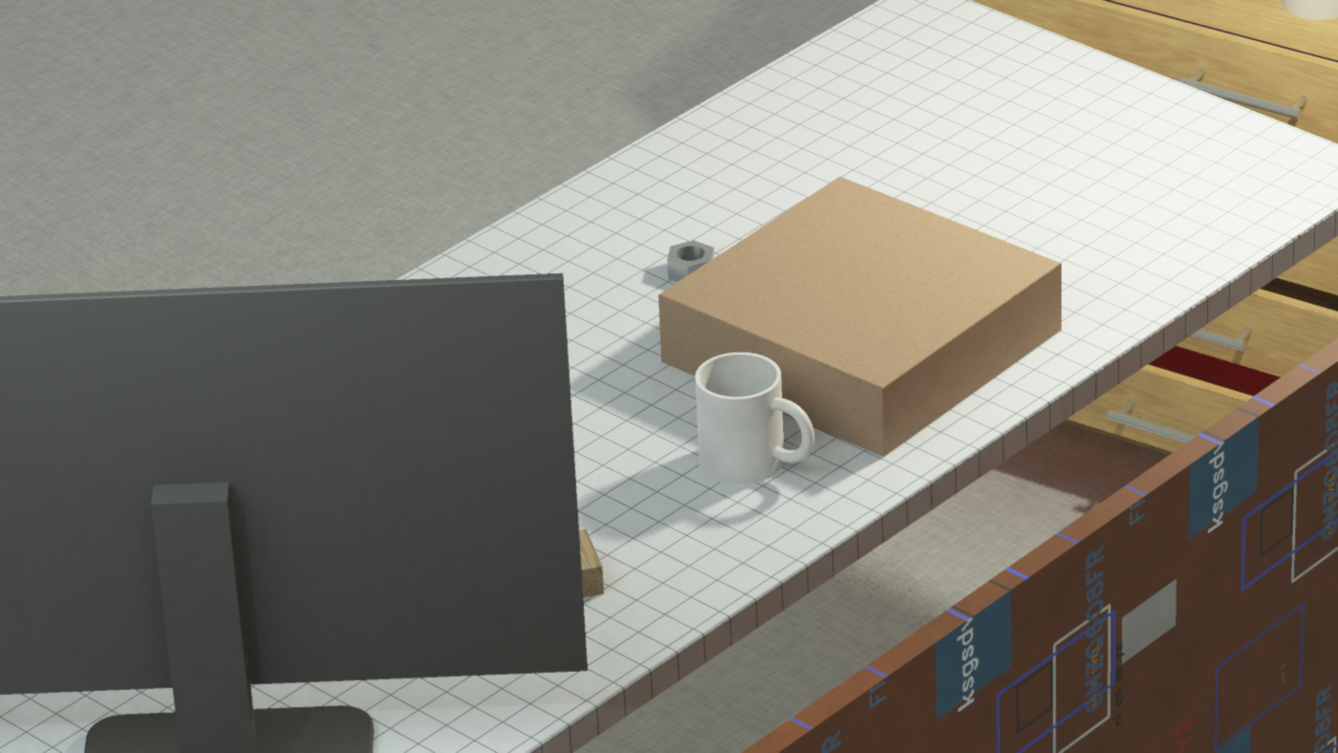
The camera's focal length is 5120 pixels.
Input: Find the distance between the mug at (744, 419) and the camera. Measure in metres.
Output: 4.14 m
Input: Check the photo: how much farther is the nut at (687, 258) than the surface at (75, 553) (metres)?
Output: 0.72 m
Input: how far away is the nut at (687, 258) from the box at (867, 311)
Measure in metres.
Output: 0.25 m
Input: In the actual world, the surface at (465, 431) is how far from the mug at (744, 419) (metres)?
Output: 0.50 m
